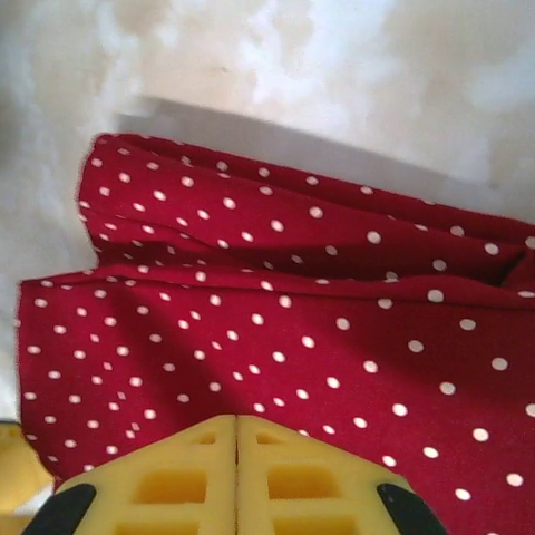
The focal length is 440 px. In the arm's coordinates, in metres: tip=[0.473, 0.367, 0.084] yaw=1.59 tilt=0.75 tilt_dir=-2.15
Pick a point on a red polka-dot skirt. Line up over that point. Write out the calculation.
Red polka-dot skirt: pixel (408, 331)
Where the gripper would land: (327, 386)
Offset right in the image ≈ 0.021 m
Offset up in the image ≈ 0.018 m
Image right, in the arm's axes = (cos(yaw), sin(yaw)) = (cos(1.59), sin(1.59)) = (-0.019, 1.000)
Image up, in the arm's axes = (-sin(yaw), cos(yaw)) = (-1.000, -0.019)
Move = offset right · image right + offset up · image up = 0.021 · (-0.019, 1.000) + 0.018 · (-1.000, -0.019) = (-0.018, 0.021) m
Goal = tip + move = (0.473, 0.367) + (-0.018, 0.021) = (0.455, 0.388) m
Length of the move = √((-0.018)² + 0.021²) = 0.028 m
Already lined up (within 0.02 m)? 0.028 ≥ 0.02, so no
